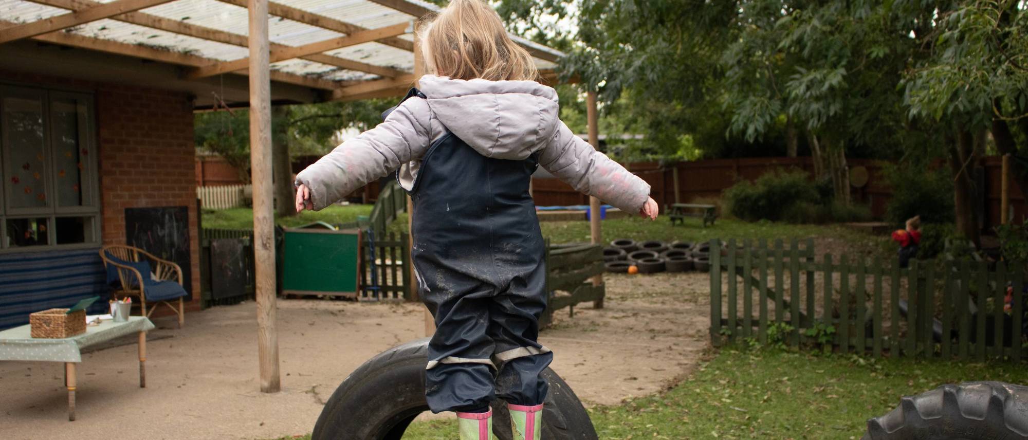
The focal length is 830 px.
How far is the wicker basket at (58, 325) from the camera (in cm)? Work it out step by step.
Endpoints: (29, 323), (87, 323)
Real size: about 38.7 cm
Apparent size = 87 - 29 = 58 px
Distance from the camera = focal length * real size / apparent size = 830 * 38.7 / 58 = 553.8 cm
